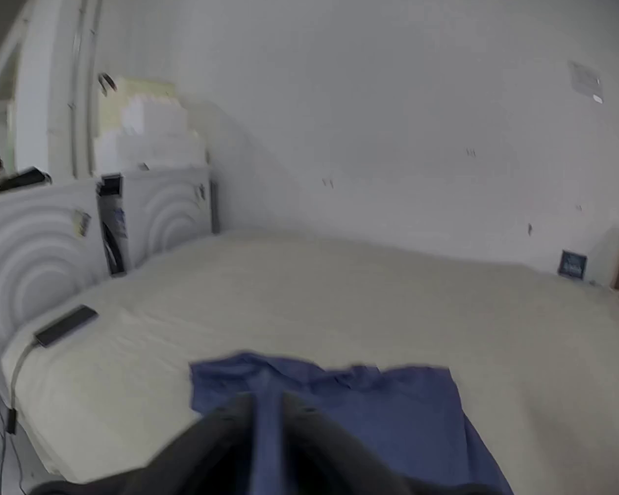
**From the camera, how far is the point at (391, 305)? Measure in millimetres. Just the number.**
662

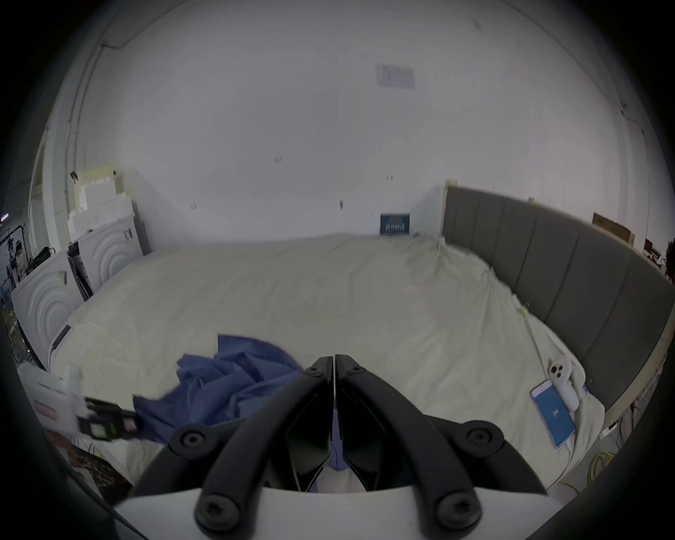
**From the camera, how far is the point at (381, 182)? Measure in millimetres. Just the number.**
1029

